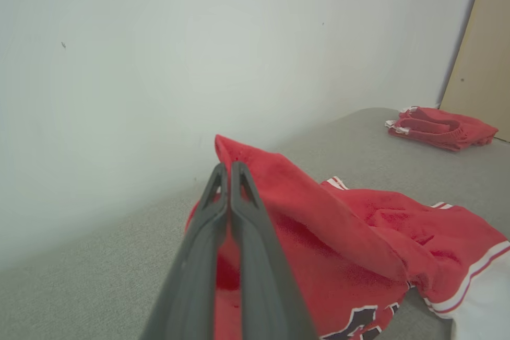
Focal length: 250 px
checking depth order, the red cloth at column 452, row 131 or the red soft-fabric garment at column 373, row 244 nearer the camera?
the red soft-fabric garment
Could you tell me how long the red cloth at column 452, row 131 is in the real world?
about 17.4 cm
